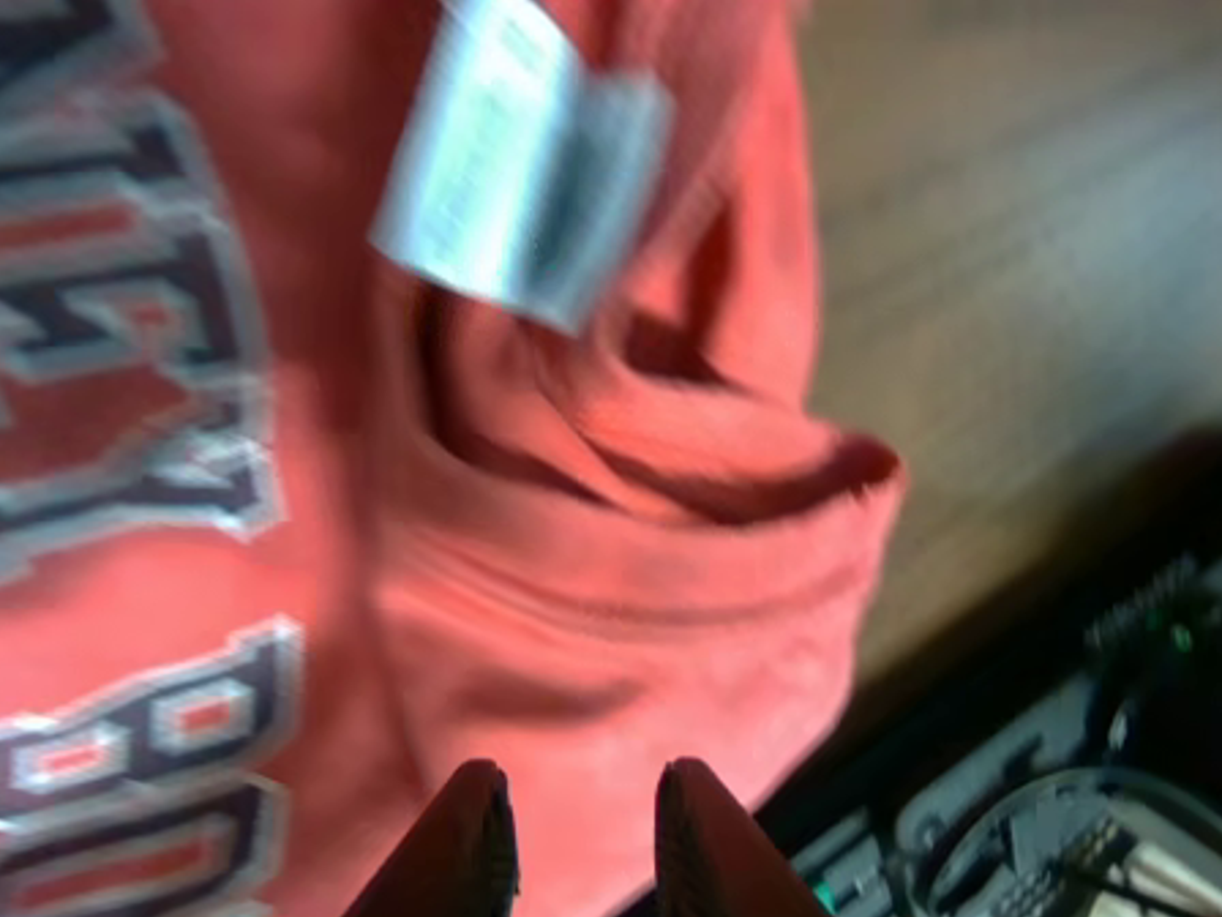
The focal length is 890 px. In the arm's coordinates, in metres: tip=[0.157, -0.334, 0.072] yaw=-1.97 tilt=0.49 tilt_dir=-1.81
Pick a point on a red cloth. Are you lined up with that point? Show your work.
Red cloth: at (514, 558)
Where the gripper would land: (404, 568)
Gap right in the image ≈ 0.017 m
Gap up in the image ≈ 0.002 m
Image right, in the arm's axes = (cos(yaw), sin(yaw)) = (cos(-1.97), sin(-1.97)) = (-0.389, -0.921)
Image up, in the arm's axes = (-sin(yaw), cos(yaw)) = (0.921, -0.389)
Move = gap right * image right + gap up * image up = 0.017 * (-0.389, -0.921) + 0.002 * (0.921, -0.389) = (-0.005, -0.016) m
Target = tip + move = (0.157, -0.334) + (-0.005, -0.016) = (0.152, -0.350) m
Length of the move = sqrt((-0.005)^2 + (-0.016)^2) = 0.017 m
Lined up (within 0.02 m)? 0.017 < 0.02, so yes
